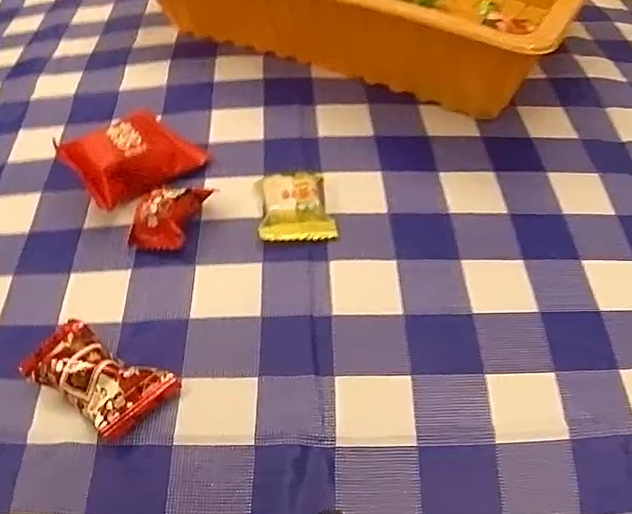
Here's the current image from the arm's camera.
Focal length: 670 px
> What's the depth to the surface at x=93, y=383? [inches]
8.7
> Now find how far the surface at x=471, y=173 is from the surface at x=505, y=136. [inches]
1.5
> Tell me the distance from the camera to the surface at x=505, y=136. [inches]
13.2
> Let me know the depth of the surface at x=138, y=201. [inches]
12.1
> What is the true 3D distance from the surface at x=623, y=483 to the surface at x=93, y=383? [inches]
7.4
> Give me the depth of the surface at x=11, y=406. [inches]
9.0
